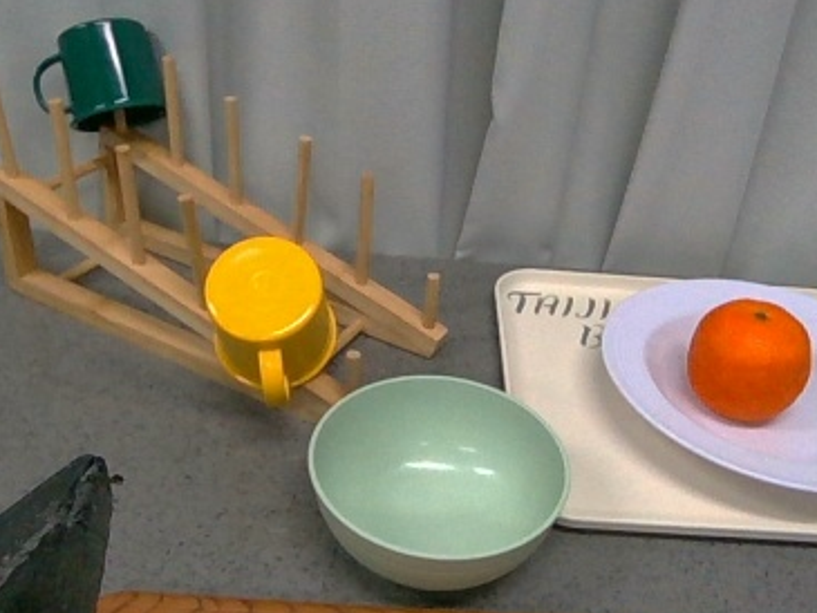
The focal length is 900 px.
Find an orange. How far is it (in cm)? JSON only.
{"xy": [753, 356], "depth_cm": 54.9}
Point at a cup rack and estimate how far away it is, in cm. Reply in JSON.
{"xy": [139, 256], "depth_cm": 59.7}
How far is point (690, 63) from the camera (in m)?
0.65
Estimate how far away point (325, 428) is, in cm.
48.7
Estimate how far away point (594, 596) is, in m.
0.47
